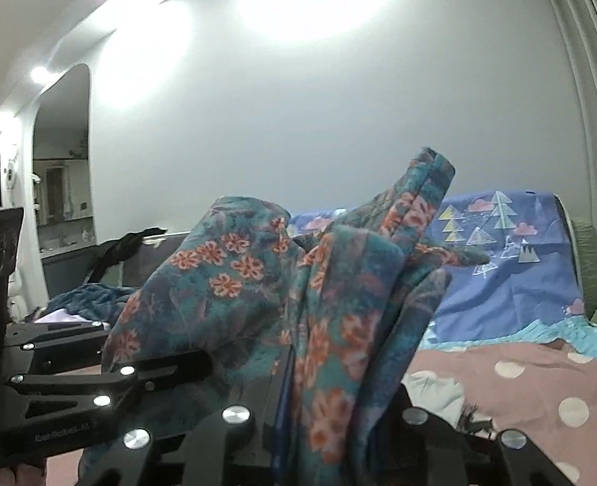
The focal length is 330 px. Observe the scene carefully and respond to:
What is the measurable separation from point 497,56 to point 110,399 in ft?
5.294

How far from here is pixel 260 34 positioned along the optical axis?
4.646ft

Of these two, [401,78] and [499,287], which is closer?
[499,287]

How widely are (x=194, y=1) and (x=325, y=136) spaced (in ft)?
4.186

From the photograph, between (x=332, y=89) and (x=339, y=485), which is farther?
(x=332, y=89)

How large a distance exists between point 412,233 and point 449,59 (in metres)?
1.433

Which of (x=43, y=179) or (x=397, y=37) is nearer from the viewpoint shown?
(x=397, y=37)

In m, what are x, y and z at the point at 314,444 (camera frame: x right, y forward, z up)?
(0.004, 0.087, -0.061)

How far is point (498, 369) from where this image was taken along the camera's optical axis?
581 millimetres

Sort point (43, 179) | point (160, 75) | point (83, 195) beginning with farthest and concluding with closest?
1. point (83, 195)
2. point (43, 179)
3. point (160, 75)

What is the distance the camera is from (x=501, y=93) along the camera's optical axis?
1.099 m

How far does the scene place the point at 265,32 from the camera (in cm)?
140.6

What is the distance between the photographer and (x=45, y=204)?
3225 millimetres

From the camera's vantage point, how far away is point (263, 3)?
139.5cm

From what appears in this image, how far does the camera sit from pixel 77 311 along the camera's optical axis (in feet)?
3.747

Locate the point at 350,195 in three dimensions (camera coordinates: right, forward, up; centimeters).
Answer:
(21.2, 132.8, 19.7)

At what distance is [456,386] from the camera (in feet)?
1.718

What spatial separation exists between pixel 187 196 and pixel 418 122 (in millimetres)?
1152

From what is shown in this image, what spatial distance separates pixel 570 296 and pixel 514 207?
37.4cm

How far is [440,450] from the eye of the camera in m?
0.063

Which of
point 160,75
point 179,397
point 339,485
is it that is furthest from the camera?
point 160,75

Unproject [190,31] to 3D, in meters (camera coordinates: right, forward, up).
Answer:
(-0.637, 1.549, 1.220)

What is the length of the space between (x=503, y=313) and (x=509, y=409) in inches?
18.06
